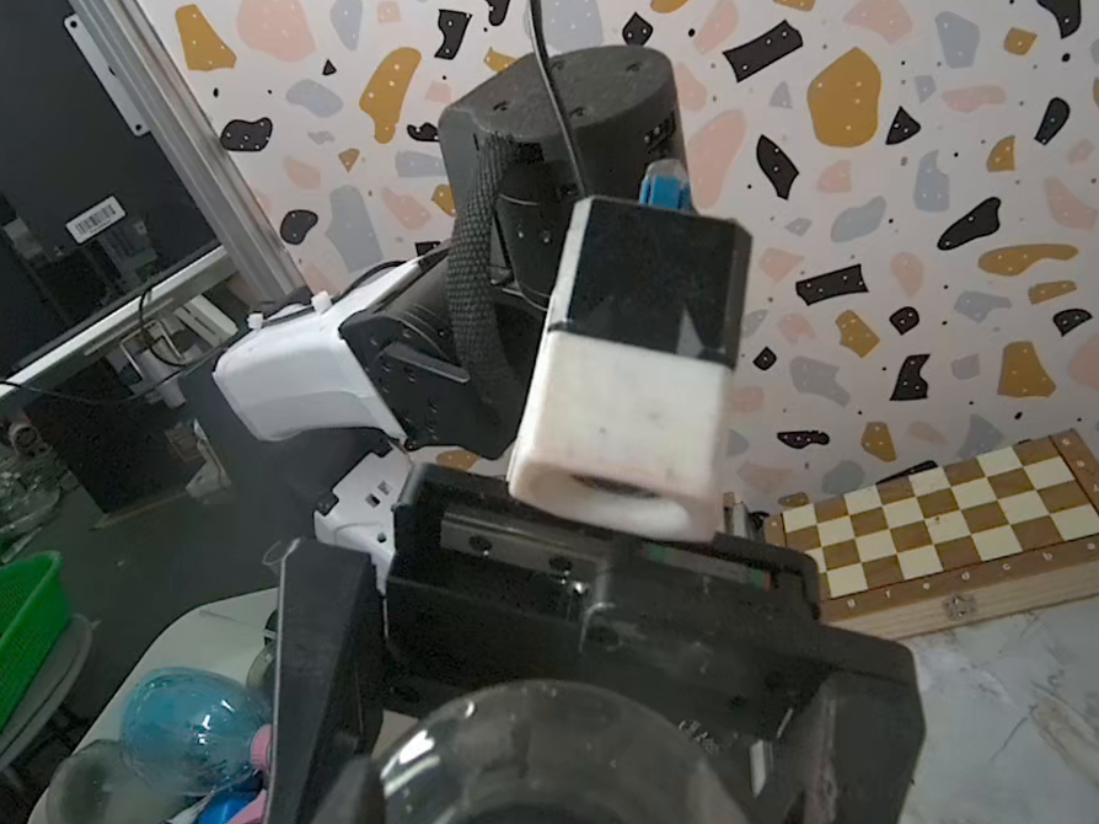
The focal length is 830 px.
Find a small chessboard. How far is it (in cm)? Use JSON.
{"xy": [1002, 533], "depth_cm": 57.1}
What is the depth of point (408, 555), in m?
0.173
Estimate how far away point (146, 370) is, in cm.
84.0
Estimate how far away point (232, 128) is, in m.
0.689
